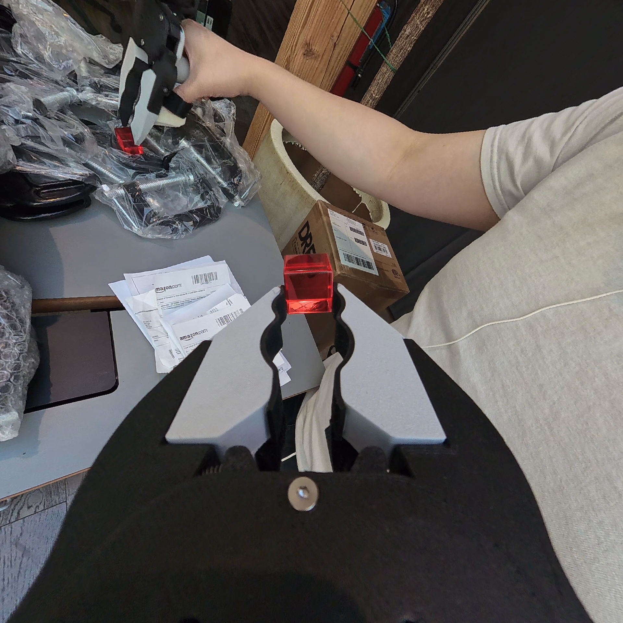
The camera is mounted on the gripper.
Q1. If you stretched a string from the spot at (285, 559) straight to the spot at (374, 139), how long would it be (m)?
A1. About 0.454 metres apart.

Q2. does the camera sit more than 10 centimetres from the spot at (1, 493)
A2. yes

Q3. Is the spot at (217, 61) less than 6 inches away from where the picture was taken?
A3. no

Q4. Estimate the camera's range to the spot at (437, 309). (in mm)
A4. I'd estimate 264 millimetres.

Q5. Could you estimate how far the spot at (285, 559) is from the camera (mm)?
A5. It's about 42 millimetres away.

